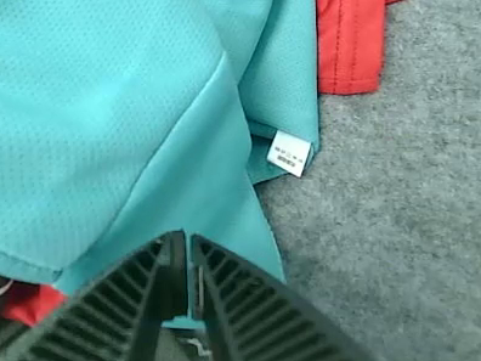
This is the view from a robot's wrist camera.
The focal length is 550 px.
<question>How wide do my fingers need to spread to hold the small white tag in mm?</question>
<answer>14 mm.</answer>
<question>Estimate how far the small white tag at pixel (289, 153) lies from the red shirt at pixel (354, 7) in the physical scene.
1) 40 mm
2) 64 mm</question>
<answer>2) 64 mm</answer>
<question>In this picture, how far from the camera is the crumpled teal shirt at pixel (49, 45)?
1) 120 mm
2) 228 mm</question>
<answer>1) 120 mm</answer>
